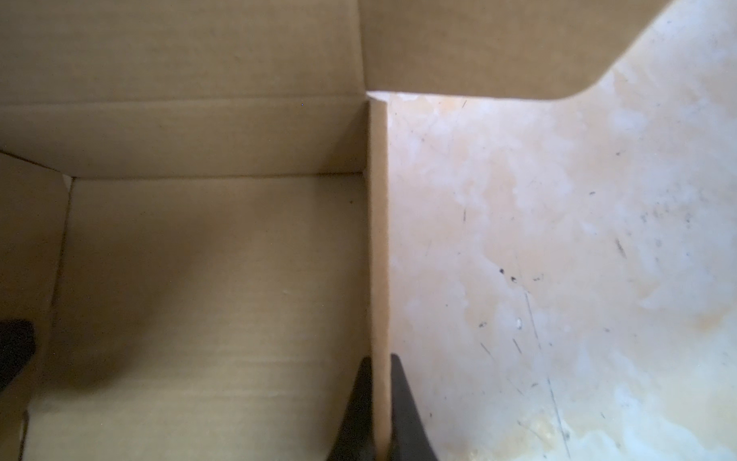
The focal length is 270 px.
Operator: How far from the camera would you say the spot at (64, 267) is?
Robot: about 125 mm
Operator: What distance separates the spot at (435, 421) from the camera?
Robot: about 108 mm
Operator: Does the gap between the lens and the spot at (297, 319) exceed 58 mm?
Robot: yes
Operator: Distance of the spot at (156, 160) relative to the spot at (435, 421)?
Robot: about 150 mm
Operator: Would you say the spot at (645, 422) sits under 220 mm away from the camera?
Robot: yes
